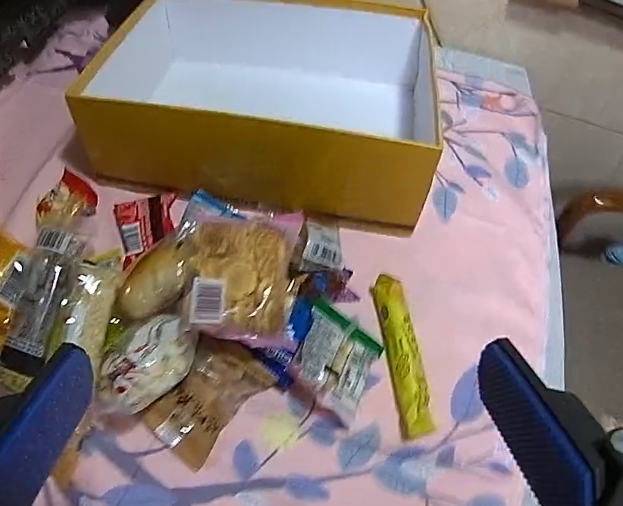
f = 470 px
**Question:** How far away from the viewer does pixel (133, 155) sit? A rough figure will do. Spell it out.
**Answer:** forty centimetres

**Question:** How long would a straight line from pixel (133, 155) to pixel (215, 381) be? A rough figure will do. Spell it out.
**Answer:** twenty-two centimetres

**Question:** Is pixel (422, 19) less than 80 centimetres from the camera? True or false?
**Answer:** true

**Question:** How far away does pixel (215, 381) sit from the point where this was shot? A rough figure will do. Spell it out.
**Answer:** thirty-three centimetres

**Question:** Estimate depth: pixel (331, 160). A rough figure will do. Spell it out.
**Answer:** thirty-seven centimetres

**Question:** Tell me the distance between the camera and pixel (101, 123). A rough figure will do. Spell it out.
**Answer:** thirty-seven centimetres

